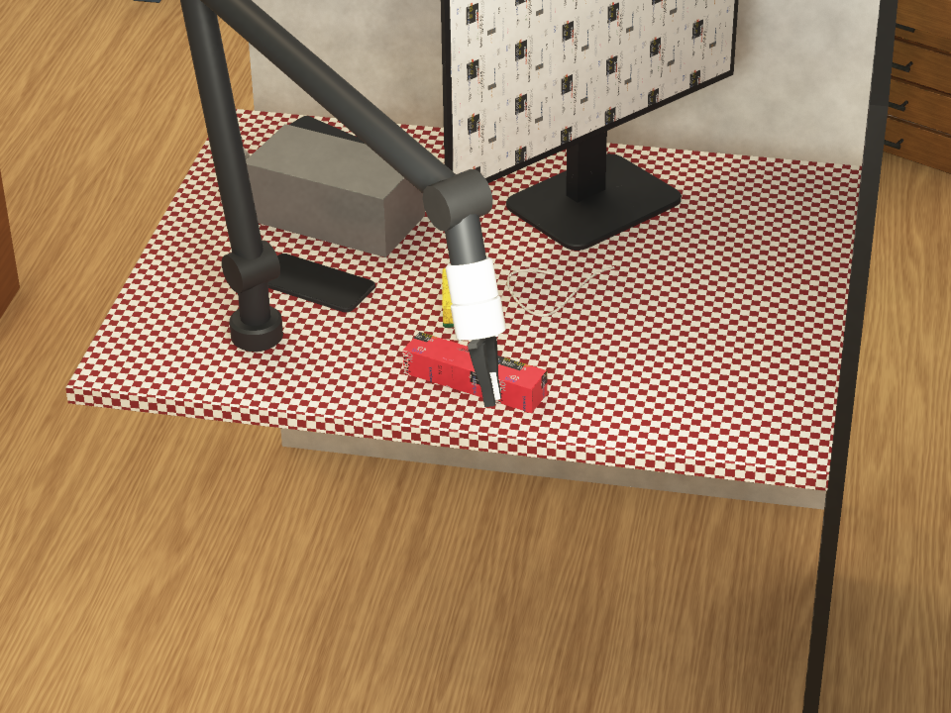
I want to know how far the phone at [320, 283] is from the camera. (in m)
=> 3.04 metres
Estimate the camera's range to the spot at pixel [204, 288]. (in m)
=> 3.05 metres
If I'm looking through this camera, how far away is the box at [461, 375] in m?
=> 2.84 metres
